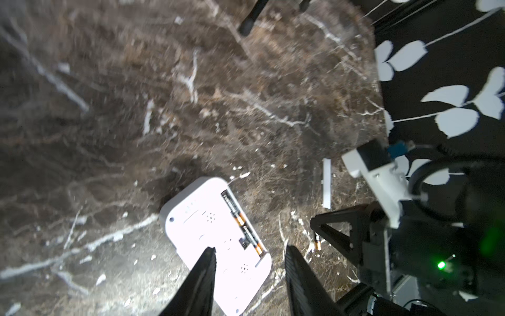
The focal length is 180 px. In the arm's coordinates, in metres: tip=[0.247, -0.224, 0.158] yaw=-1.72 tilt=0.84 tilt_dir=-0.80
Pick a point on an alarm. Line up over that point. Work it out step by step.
Alarm: at (208, 227)
Where the gripper would land: (192, 222)
Offset right in the picture: about 0.017 m
Offset up in the picture: about -0.007 m
Picture right, in the arm's axes = (cos(yaw), sin(yaw)) = (cos(-1.72), sin(-1.72)) = (-0.149, -0.989)
Picture up, in the arm's axes = (-sin(yaw), cos(yaw)) = (0.989, -0.149)
Move = offset right * picture right + offset up * picture up = 0.017 * (-0.149, -0.989) + (-0.007) * (0.989, -0.149) = (-0.009, -0.016) m
New position = tip + move = (0.247, -0.224) + (-0.009, -0.016) = (0.238, -0.240) m
Length of the move = sqrt((-0.009)^2 + (-0.016)^2) = 0.018 m
Lined up before moving (within 0.02 m)? 0.018 < 0.02, so yes
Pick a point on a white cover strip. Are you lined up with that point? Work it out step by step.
White cover strip: at (326, 183)
Where the gripper would land: (192, 222)
Offset right in the picture: about 0.292 m
Offset up in the picture: about 0.035 m
Picture right, in the arm's axes = (cos(yaw), sin(yaw)) = (cos(-1.72), sin(-1.72)) = (-0.149, -0.989)
Picture up, in the arm's axes = (-sin(yaw), cos(yaw)) = (0.989, -0.149)
Move = offset right * picture right + offset up * picture up = 0.292 * (-0.149, -0.989) + 0.035 * (0.989, -0.149) = (-0.009, -0.294) m
New position = tip + move = (0.247, -0.224) + (-0.009, -0.294) = (0.238, -0.518) m
Length of the move = sqrt((-0.009)^2 + (-0.294)^2) = 0.294 m
Lined up (within 0.02 m)? 0.294 >= 0.02, so no
